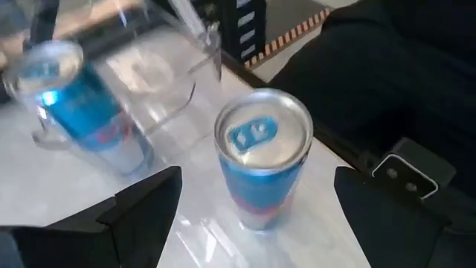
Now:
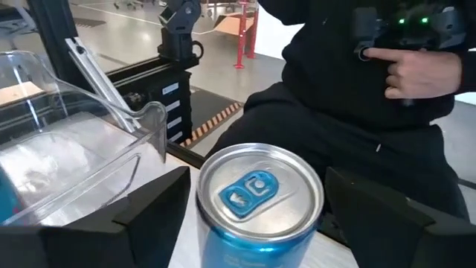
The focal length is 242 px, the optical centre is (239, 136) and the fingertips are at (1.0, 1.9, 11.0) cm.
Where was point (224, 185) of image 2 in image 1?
[235, 125]
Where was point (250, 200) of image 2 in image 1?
[252, 140]
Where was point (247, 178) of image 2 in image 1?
[252, 122]
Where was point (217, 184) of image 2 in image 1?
[230, 123]
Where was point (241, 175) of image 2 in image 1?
[249, 119]
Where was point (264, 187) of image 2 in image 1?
[264, 130]
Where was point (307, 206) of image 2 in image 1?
[297, 146]
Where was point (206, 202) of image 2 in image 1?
[219, 136]
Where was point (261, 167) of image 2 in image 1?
[266, 114]
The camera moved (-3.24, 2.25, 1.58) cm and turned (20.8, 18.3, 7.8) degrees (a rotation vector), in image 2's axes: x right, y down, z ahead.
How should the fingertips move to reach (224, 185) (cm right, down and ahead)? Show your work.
Same point in image 1: (235, 125)
Lens distortion: small
Without the rotation = (235, 125) rotated by (-20.8, -18.3, -7.8) degrees = (156, 225)
Shift in x = 156 - 224 = -68 px
Pixels from centre = 156 - 239 = -83 px
Depth = (focal length × move right - pixels from centre × move ahead) / shift = (242 × (-3.24) - (-83) × 1.58) / (-68) = (-784.08 - (-131.14)) / (-68) = -652.94 / (-68) = 9.6 cm
Right of the camera = (x - centre x) × depth / focal length = (224 - 239) × 9.6 / 242 = -0.6 cm
Down from the camera = (y - centre y) × depth / focal length = (185 - 136) × 9.6 / 242 = 1.9 cm
Offset = (right, down, depth) - fingertips = (-0.6, 1.9, 9.6) - (1.0, 1.9, 11.0) = (-1.6, 0.0, -1.4) cm
Between the fingers? yes
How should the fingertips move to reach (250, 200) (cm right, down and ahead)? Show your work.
Same point in image 1: (252, 140)
Lens distortion: small
Without the rotation = (252, 140) rotated by (-20.8, -18.3, -7.8) degrees = (177, 239)
Shift in x = 177 - 250 = -73 px
Pixels from centre = 177 - 239 = -62 px
Depth = (focal length × move right - pixels from centre × move ahead) / shift = (242 × (-3.24) - (-62) × 1.58) / (-73) = (-784.08 - (-97.96)) / (-73) = -686.12 / (-73) = 9.4 cm
Right of the camera = (x - centre x) × depth / focal length = (250 - 239) × 9.4 / 242 = 0.4 cm
Down from the camera = (y - centre y) × depth / focal length = (200 - 136) × 9.4 / 242 = 2.5 cm
Offset = (right, down, depth) - fingertips = (0.4, 2.5, 9.4) - (1.0, 1.9, 11.0) = (-0.6, 0.6, -1.6) cm
Between the fingers? yes
